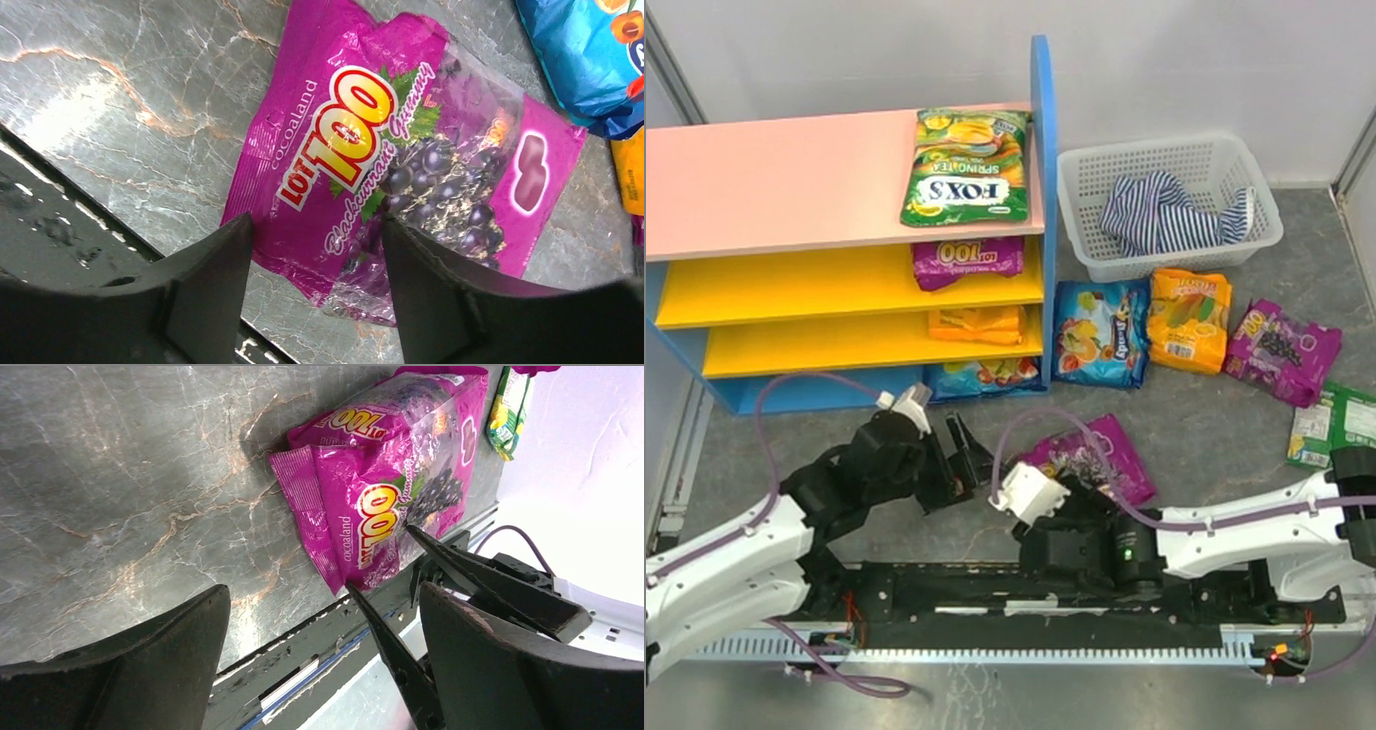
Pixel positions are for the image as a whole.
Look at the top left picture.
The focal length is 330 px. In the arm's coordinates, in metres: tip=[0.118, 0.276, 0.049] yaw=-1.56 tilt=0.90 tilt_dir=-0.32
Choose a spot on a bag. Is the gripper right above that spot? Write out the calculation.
Bag: pixel (395, 150)
Where the gripper would land: (316, 220)
Gap right in the image ~ 0.027 m
Gap up in the image ~ 0.032 m
Image right, in the arm's axes = (cos(yaw), sin(yaw)) = (cos(-1.56), sin(-1.56)) = (0.011, -1.000)
Image up, in the arm's axes = (-sin(yaw), cos(yaw)) = (1.000, 0.011)
Move = gap right * image right + gap up * image up = 0.027 * (0.011, -1.000) + 0.032 * (1.000, 0.011) = (0.032, -0.027) m
Goal = tip + move = (0.118, 0.276) + (0.032, -0.027) = (0.150, 0.249) m
Length of the move = sqrt(0.032**2 + (-0.027)**2) = 0.042 m
Lined up (within 0.02 m)? 0.042 >= 0.02, so no
